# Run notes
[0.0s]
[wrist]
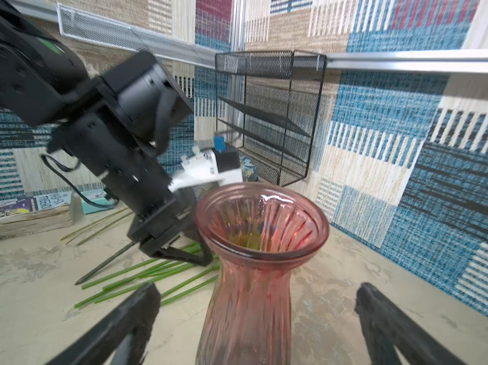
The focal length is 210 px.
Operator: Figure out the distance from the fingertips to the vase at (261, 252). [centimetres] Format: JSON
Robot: {"answer_cm": 2.7}
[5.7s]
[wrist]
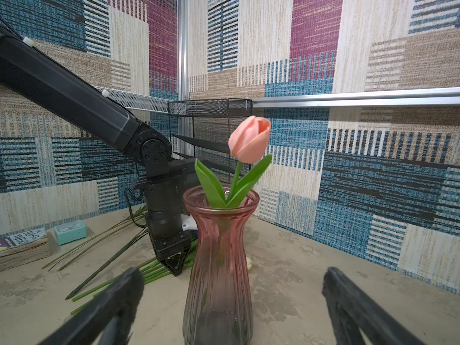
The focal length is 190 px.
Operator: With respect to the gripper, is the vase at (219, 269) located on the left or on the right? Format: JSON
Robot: {"answer": "left"}
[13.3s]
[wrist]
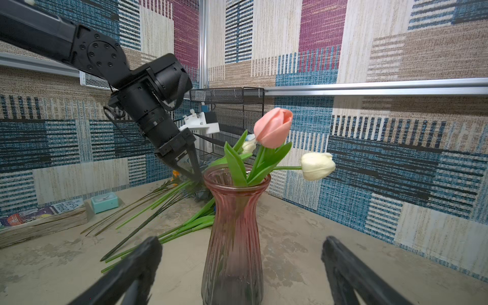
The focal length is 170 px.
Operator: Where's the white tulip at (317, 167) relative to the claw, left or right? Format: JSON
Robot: {"answer": "right"}
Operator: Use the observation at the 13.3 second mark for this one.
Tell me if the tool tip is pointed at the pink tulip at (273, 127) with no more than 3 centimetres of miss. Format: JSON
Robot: {"answer": false}
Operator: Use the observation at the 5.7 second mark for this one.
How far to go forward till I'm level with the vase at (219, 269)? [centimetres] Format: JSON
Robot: {"answer_cm": 10.2}
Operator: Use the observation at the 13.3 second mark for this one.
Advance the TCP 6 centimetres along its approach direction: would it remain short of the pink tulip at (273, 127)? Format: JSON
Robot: {"answer": true}
